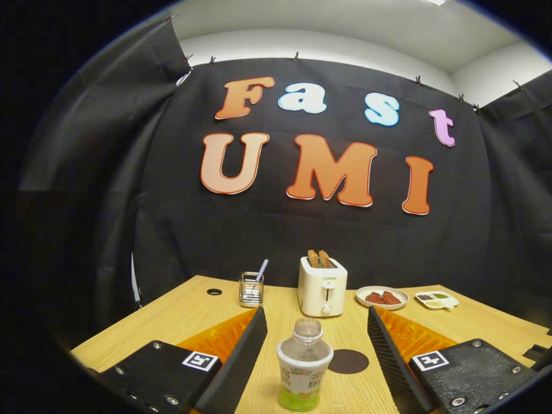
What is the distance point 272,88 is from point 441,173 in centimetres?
93.7

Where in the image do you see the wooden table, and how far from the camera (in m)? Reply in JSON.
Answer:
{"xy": [481, 325], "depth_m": 0.258}

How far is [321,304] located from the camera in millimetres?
464

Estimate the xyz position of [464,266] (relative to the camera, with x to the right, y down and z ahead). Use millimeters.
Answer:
(922, 330, 692)

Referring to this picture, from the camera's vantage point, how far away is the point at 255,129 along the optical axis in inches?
32.13

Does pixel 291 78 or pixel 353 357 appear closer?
pixel 353 357

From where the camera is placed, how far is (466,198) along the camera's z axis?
0.741 m

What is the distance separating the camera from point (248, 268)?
74.9 cm

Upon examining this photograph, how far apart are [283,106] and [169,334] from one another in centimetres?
98.4

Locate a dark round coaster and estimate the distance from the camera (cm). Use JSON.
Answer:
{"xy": [350, 362], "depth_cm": 25.8}

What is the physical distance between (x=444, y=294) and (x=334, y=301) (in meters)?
0.458

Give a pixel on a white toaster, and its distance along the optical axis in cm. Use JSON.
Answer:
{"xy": [323, 285], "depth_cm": 46.8}

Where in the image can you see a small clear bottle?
(304, 366)

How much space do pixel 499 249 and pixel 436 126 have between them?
0.875 metres

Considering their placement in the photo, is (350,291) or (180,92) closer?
(350,291)

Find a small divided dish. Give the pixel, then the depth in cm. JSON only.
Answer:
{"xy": [436, 300], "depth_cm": 47.5}

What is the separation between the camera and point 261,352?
31.0cm

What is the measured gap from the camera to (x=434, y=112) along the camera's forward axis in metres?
0.825

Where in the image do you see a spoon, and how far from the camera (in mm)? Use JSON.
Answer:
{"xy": [262, 268], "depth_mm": 596}

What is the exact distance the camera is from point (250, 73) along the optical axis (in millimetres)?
896

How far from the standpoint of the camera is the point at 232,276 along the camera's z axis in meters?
0.758

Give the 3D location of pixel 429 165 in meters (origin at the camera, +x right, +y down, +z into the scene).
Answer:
(0.684, -0.242, 0.763)
